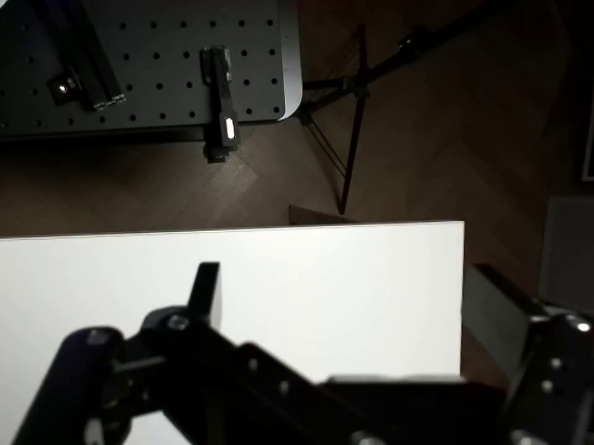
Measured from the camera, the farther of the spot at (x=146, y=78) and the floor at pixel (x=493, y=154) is the floor at pixel (x=493, y=154).
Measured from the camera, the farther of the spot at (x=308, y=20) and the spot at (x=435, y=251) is the spot at (x=308, y=20).
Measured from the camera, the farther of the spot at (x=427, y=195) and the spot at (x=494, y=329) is the spot at (x=427, y=195).
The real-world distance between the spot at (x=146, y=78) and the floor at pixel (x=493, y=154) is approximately 1.5 m.
